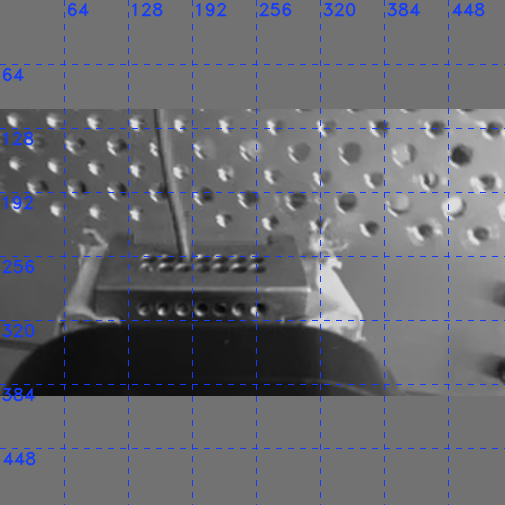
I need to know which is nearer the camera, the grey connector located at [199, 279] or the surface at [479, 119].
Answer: grey connector located at [199, 279]
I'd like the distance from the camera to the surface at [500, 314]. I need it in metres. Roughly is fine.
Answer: 0.23
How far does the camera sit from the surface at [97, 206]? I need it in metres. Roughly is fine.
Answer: 0.25
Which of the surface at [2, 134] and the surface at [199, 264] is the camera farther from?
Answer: surface at [2, 134]
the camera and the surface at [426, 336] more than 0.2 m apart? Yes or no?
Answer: Yes
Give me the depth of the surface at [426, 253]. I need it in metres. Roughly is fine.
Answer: 0.23
